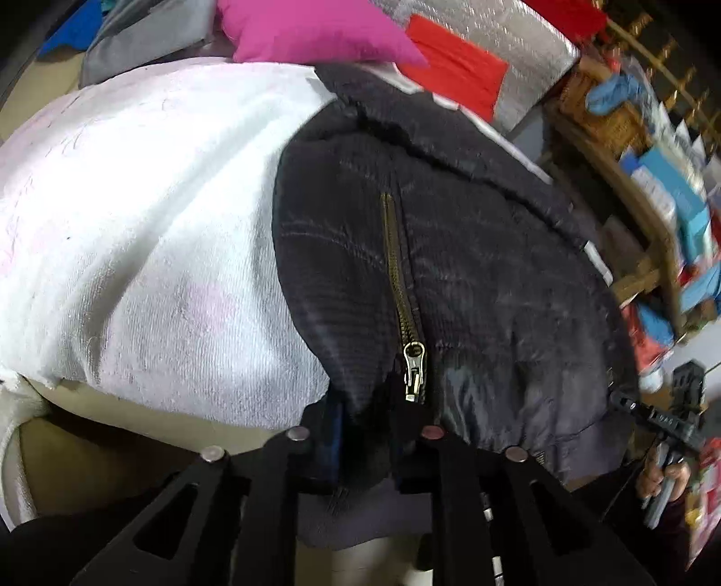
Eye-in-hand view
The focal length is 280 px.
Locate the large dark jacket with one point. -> (x=473, y=280)
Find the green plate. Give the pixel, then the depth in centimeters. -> not in this picture
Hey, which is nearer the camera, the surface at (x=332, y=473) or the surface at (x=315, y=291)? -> surface at (x=332, y=473)
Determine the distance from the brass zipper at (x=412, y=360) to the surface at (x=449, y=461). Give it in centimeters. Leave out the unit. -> 7.7
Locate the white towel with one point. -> (x=149, y=252)
